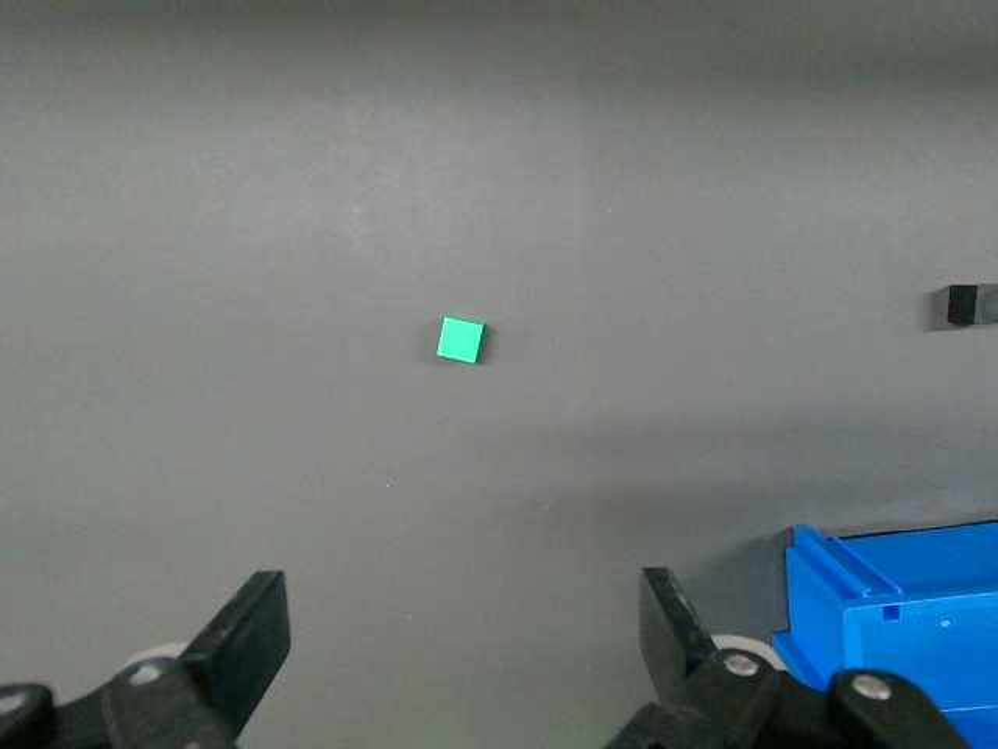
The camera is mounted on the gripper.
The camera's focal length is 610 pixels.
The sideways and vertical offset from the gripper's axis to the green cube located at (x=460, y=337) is 3 centimetres to the left and 7 centimetres up.
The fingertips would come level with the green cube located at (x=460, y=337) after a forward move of 39 centimetres.
